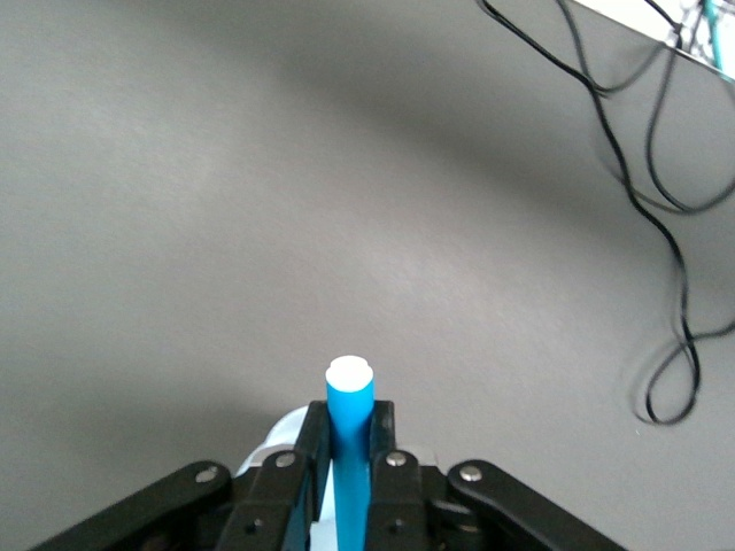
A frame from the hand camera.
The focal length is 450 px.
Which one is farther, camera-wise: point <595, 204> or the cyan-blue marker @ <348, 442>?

Point <595, 204>

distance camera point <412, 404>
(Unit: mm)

Approximately 337 mm

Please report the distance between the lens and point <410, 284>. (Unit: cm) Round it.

Approximately 35 cm

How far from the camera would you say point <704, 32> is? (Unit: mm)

Approximately 412 mm

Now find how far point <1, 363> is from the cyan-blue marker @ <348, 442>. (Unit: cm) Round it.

Approximately 30 cm

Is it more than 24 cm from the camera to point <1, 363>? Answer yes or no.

Yes

